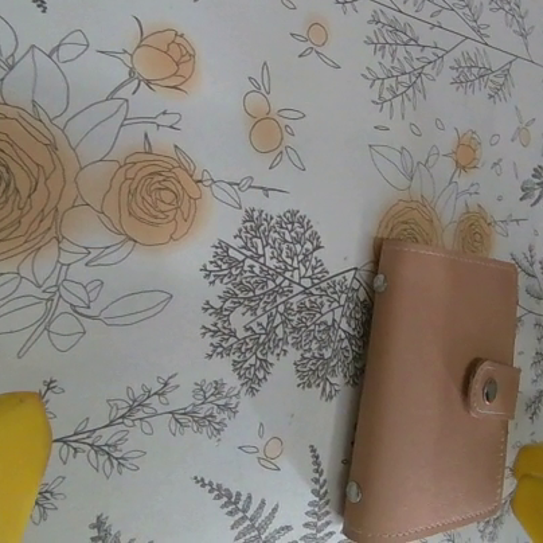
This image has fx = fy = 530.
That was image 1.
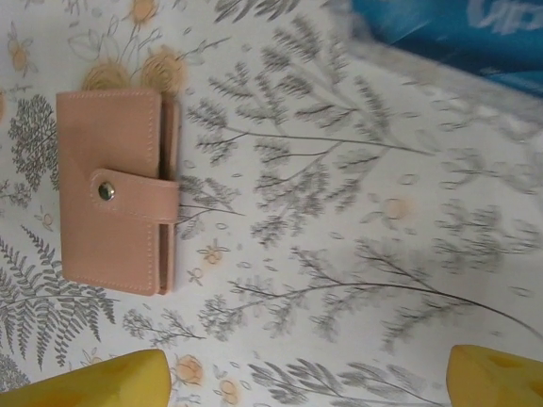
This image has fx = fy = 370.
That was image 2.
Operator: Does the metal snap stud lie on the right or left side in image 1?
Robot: right
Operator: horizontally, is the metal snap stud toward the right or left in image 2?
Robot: left
